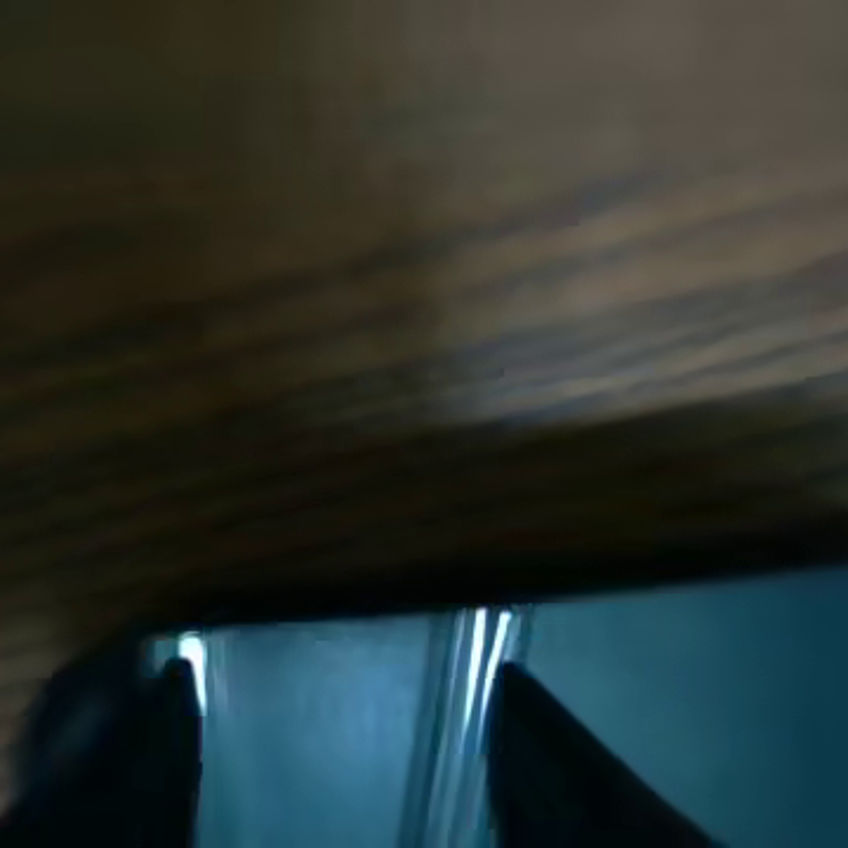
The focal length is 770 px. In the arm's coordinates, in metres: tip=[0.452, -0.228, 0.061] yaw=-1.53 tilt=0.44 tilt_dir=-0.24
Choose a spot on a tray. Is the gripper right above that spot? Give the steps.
Tray: pixel (705, 684)
Spot straight below the gripper: (320, 589)
Gap right in the image ≈ 0.082 m
Gap up in the image ≈ -0.021 m
Image right, in the arm's axes = (cos(yaw), sin(yaw)) = (cos(-1.53), sin(-1.53)) = (0.041, -0.999)
Image up, in the arm's axes = (-sin(yaw), cos(yaw)) = (0.999, 0.041)
Move = gap right * image right + gap up * image up = 0.082 * (0.041, -0.999) + (-0.021) * (0.999, 0.041) = (-0.018, -0.083) m
New position = tip + move = (0.452, -0.228) + (-0.018, -0.083) = (0.434, -0.311) m
Distance to move = sqrt((-0.018)^2 + (-0.083)^2) = 0.085 m
Lined up (within 0.02 m)? 0.085 >= 0.02, so no
